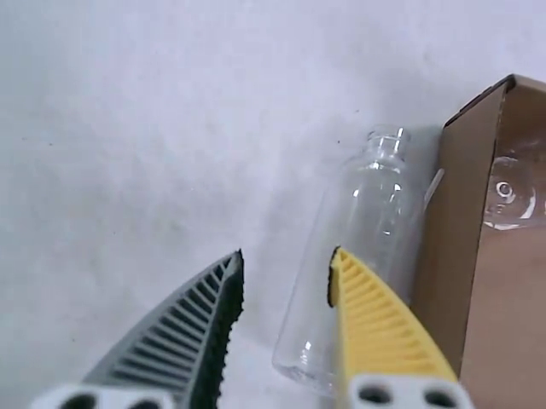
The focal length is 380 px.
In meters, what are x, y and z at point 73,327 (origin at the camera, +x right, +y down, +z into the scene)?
(-0.082, 0.050, 0.160)

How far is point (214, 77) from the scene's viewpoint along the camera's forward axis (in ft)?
0.620

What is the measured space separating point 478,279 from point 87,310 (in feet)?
0.572

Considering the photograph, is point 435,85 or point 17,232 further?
point 435,85

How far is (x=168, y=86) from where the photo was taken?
7.31 inches

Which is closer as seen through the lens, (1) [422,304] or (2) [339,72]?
(1) [422,304]

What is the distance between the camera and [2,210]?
0.547 feet

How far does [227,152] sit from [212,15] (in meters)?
0.073

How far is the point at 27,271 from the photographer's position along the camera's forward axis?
0.534 ft

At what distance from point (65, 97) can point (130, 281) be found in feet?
0.299

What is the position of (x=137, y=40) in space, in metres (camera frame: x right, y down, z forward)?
(-0.066, -0.081, 0.189)

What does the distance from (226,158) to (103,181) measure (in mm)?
56

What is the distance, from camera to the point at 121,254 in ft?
0.551

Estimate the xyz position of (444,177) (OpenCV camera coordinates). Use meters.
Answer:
(0.077, -0.013, 0.174)

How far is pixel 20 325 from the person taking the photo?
158 mm

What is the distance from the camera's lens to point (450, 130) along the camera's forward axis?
0.604 feet

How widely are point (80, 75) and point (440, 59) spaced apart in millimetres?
181

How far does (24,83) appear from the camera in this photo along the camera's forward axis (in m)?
0.179

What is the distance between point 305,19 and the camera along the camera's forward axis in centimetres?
20.1

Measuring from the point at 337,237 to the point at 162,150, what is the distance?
0.298 feet

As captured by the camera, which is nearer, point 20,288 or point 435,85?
point 20,288
